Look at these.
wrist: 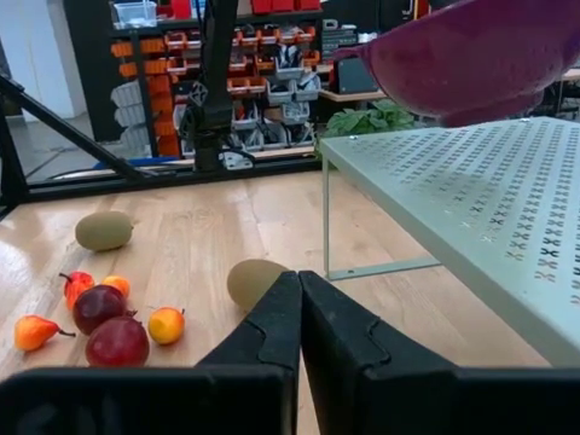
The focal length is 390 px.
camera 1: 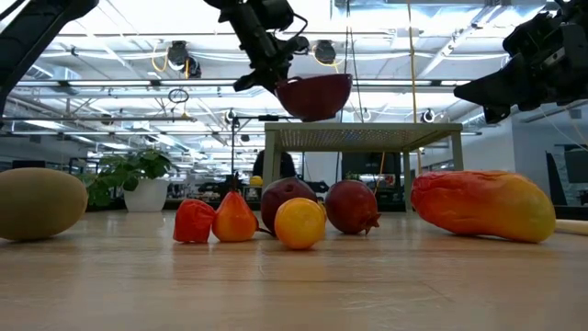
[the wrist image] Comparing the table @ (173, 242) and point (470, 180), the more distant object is the table @ (173, 242).
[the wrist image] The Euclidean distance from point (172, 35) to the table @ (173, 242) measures 7.0 feet.
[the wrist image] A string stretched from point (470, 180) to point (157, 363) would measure 0.9 feet.
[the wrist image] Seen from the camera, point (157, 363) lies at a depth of 1.0 feet.
